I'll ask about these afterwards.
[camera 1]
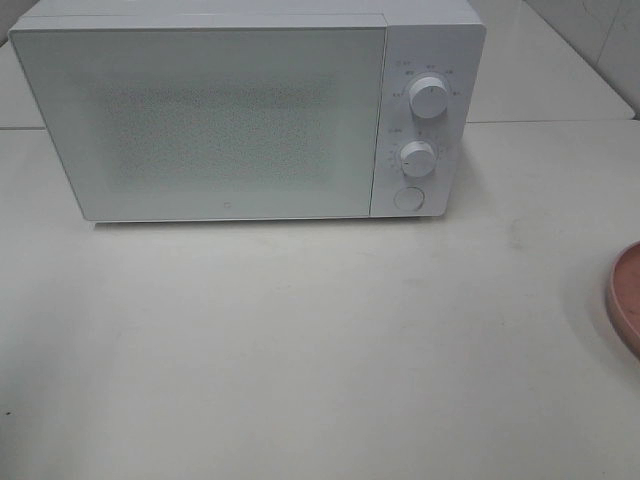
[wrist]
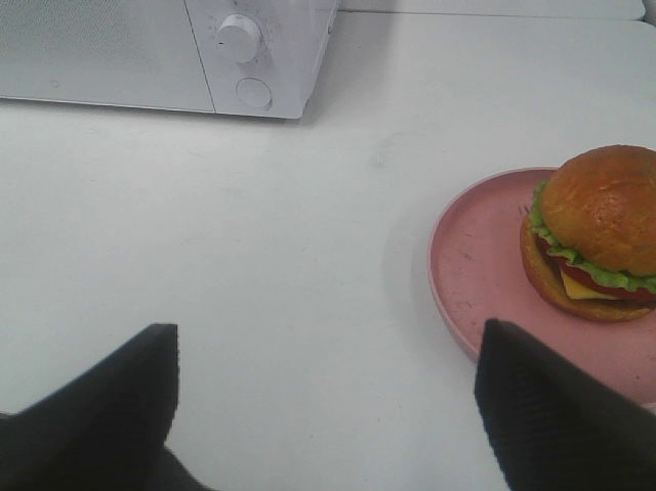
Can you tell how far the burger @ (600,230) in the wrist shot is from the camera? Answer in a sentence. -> That's 31.2 cm.
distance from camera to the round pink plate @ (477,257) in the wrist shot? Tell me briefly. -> About 41.2 cm from the camera.
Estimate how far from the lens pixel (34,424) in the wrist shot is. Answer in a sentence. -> I'd estimate 7.5 cm.
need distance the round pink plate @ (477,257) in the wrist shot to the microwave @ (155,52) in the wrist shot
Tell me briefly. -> 35.3 cm or so.
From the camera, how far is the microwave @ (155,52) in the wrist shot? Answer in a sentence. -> Its depth is about 49.3 cm.
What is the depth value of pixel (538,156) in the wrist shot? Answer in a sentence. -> It's 50.0 cm away.
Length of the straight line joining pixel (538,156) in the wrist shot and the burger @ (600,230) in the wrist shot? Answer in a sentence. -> That's roughly 20.5 cm.
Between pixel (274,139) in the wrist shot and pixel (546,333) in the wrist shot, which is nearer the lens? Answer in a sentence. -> Pixel (546,333) in the wrist shot is closer.
